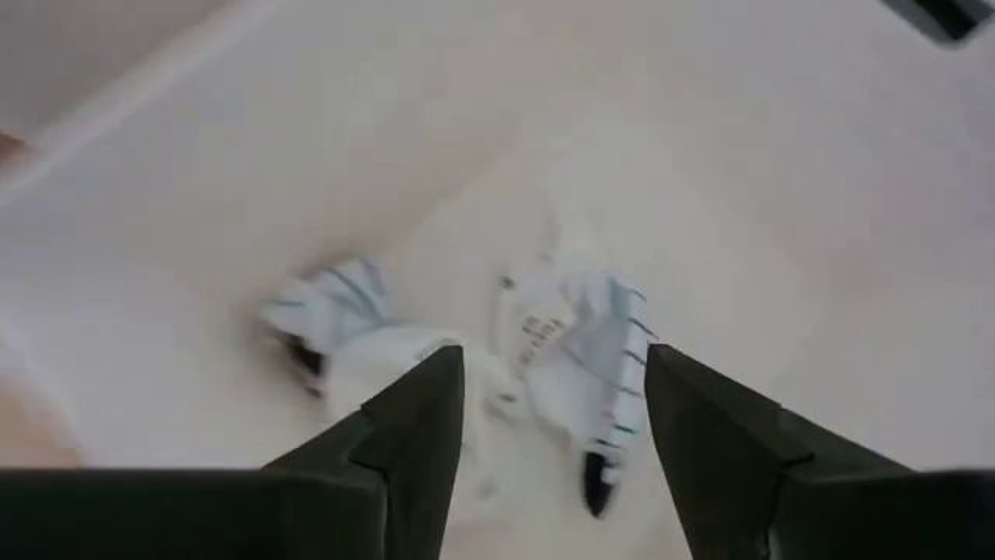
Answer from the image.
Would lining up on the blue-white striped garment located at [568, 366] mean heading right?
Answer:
yes
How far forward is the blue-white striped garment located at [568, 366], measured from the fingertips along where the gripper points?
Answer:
7.9 in
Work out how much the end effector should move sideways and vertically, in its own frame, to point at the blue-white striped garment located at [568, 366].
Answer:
right: 1.2 in and down: 4.5 in
